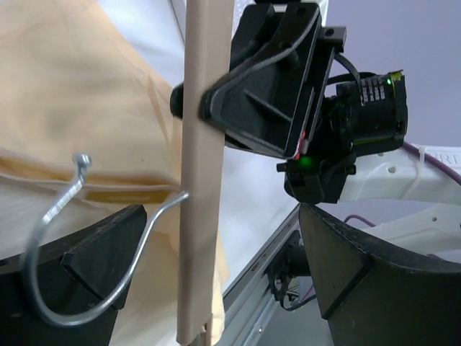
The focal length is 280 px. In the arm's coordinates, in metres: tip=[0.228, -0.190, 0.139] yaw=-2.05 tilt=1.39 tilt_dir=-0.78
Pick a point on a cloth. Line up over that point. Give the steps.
Cloth: pixel (81, 93)
Going straight down, the gripper lands at: (214, 208)
Error right in the picture ~ -0.017 m
Error up in the picture ~ 0.112 m
Picture right, in the arm's axes = (cos(yaw), sin(yaw)) = (cos(-2.05), sin(-2.05)) = (-0.461, -0.887)
Picture up, in the arm's axes = (-sin(yaw), cos(yaw)) = (0.887, -0.461)
Move = error right * picture right + error up * picture up = -0.017 * (-0.461, -0.887) + 0.112 * (0.887, -0.461) = (0.107, -0.037) m
Target = tip + move = (0.228, -0.190) + (0.107, -0.037) = (0.335, -0.227) m
Distance to move = sqrt(0.107**2 + (-0.037)**2) = 0.113 m
Lined up before moving (within 0.02 m)? 0.113 >= 0.02, so no
